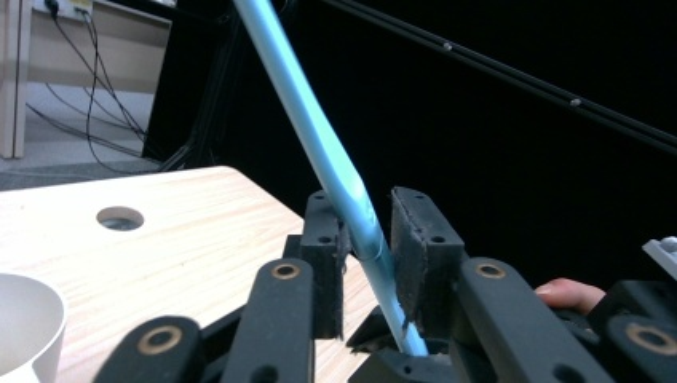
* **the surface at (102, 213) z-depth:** 411 mm
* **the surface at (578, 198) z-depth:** 806 mm
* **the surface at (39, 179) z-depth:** 1328 mm
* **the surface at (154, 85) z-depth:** 1642 mm
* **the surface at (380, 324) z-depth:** 137 mm
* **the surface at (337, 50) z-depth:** 1077 mm
